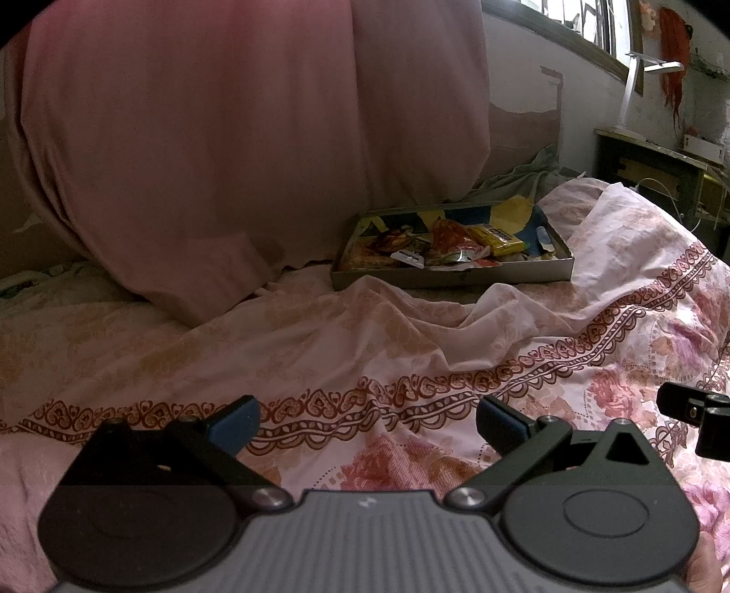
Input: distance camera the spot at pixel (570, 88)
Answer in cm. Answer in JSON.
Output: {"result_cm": 67.0}
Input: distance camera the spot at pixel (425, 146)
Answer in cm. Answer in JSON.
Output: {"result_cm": 53.7}
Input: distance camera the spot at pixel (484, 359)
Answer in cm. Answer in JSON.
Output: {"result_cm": 33.9}
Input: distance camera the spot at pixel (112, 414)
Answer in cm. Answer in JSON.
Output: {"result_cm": 24.1}
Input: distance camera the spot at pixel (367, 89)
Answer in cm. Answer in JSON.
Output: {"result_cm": 47.5}
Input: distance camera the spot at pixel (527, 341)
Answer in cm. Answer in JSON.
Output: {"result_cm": 37.5}
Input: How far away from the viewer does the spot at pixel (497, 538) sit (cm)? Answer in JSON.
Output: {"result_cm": 4.6}
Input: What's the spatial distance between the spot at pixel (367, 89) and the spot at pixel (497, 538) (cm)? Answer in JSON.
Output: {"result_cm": 59.8}
